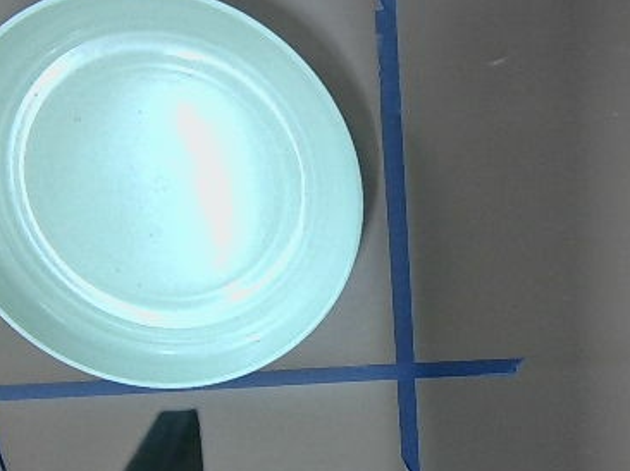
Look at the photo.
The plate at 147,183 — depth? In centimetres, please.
39.9 centimetres.
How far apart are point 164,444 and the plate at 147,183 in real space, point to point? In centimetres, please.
28.0 centimetres.
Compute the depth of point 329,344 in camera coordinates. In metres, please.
0.431 metres.
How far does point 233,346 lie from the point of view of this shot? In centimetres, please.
41.6 centimetres.
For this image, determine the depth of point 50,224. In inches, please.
16.1 inches.
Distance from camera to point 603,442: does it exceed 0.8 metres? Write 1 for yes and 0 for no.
0
